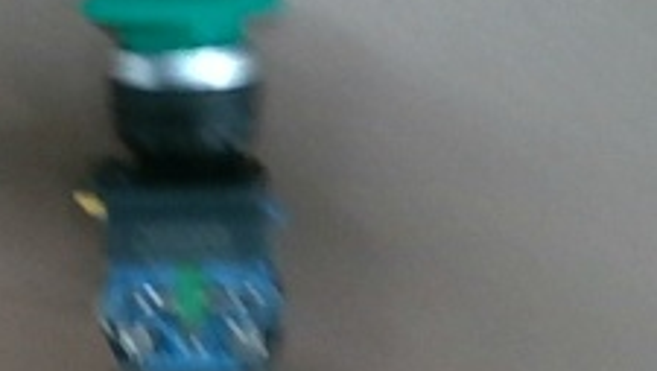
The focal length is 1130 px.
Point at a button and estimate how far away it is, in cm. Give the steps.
Position in the image: (182, 179)
Opposite edges: (88, 179), (266, 177)
Span in pixels = √((266 − 88)² + (179 − 177)²) = 178 px
Physical span ≈ 3.5 cm
Distance from the camera = focal length × physical span / span in pixels = 1130 × 3.5 / 178 = 22.2 cm
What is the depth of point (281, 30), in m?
0.23
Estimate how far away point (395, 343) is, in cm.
25.1
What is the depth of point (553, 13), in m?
0.23
